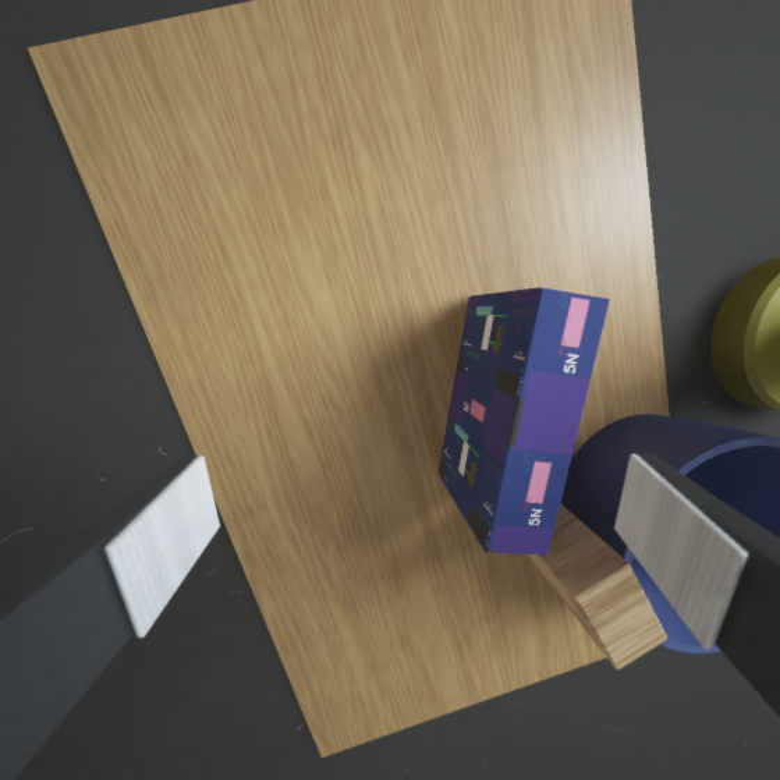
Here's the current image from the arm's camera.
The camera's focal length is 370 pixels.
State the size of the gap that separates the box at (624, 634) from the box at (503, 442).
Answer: 4mm.
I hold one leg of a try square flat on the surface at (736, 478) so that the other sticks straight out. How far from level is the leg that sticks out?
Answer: 7°.
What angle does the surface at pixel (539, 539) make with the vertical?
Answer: 90°.
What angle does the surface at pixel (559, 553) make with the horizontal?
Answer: 90°.
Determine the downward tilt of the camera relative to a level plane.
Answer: 76°.
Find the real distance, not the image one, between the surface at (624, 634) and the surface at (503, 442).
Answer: 83mm.
